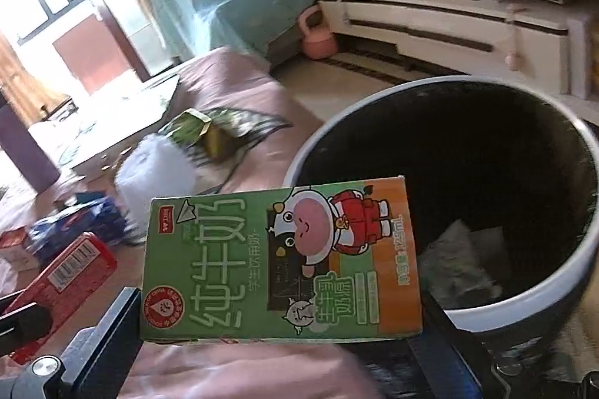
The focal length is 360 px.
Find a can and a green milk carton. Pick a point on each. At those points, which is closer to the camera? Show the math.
Can: at (67, 278), depth ≈ 17.3 cm
Green milk carton: at (279, 266), depth ≈ 9.8 cm
Comparison: 9.8 < 17.3
Answer: green milk carton
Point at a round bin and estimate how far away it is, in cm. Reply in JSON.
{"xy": [579, 260], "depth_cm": 11.3}
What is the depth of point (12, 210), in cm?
55.6
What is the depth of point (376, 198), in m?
0.10
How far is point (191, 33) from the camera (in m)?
1.79
